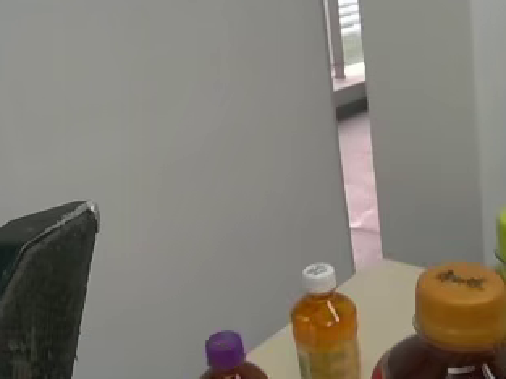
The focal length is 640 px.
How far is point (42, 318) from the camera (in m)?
0.08
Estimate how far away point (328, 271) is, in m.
0.54
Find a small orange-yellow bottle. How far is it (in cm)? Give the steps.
Position in the image: (322, 316)
Edges: (298, 350), (357, 344)
Size in pixels = √((357 - 298)² + (350 - 344)²) = 59 px
True size ≈ 5.1 cm
Depth = focal length × true size / size in pixels = 640 × 5.1 / 59 = 55.3 cm
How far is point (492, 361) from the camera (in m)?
0.21
